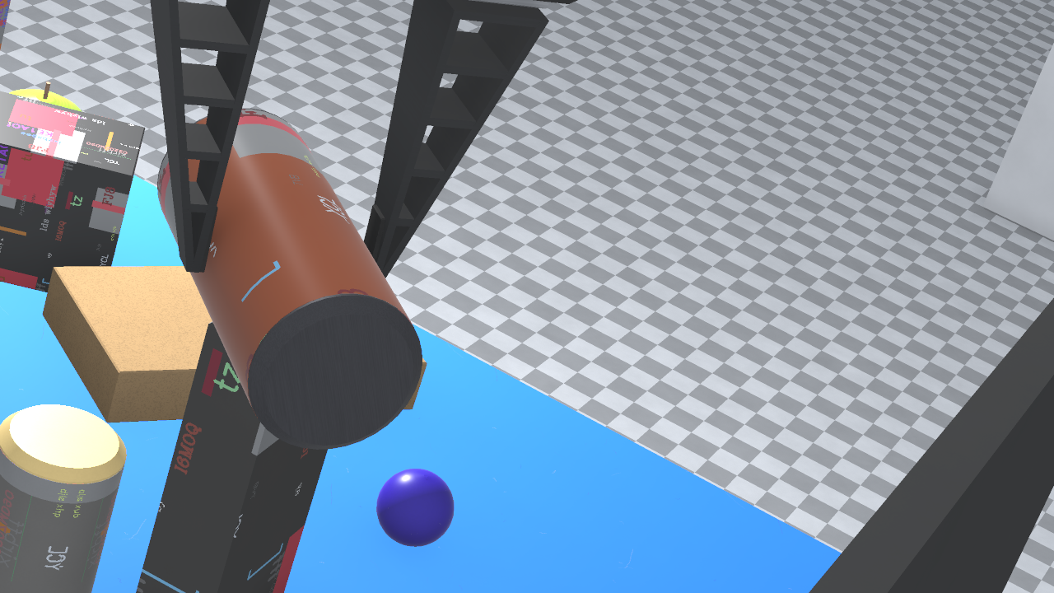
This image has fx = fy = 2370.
- If you stretched a string from the ball located at x=415, y=507 straight to the spot at x=648, y=273, how long would it be (metres)?
- That's roughly 1.95 m.
- Which object, the ball located at x=415, y=507 or the spot at x=398, y=277, has more distance to the camera?
- It would be the spot at x=398, y=277.
- From the viewpoint of this shot, is the can located at x=300, y=295 under 0.5 m away? Reply YES or NO.
- NO
- How much farther from the viewer is the spot at x=595, y=26 than the spot at x=188, y=458 (metres)?
- Estimated 2.82 m.
- Give me the depth of the spot at x=923, y=211. Give it in metres.
- I'd estimate 3.59 m.
- Distance between the can located at x=300, y=295 and the spot at x=595, y=26 please
Give it in metres.
- Around 3.20 m.
- In this picture, how far from the camera is the spot at x=648, y=273 (metres)?
- Close to 3.13 m.
